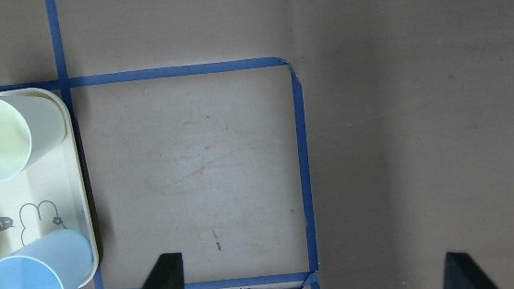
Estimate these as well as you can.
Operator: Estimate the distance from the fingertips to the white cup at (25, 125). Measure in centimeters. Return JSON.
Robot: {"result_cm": 32.3}
